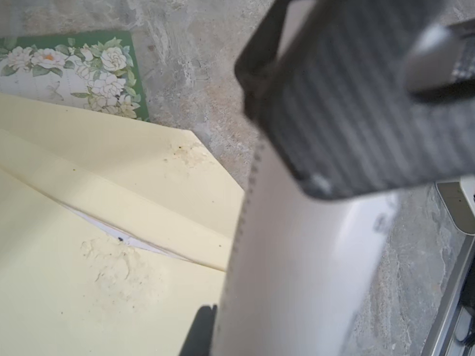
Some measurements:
> Is the cream envelope lost if only the left half of the frame is kept?
A: yes
B: no
B
> Which half of the photo would a careless crop have to discard to lose the cream envelope, left or right?
A: left
B: right
A
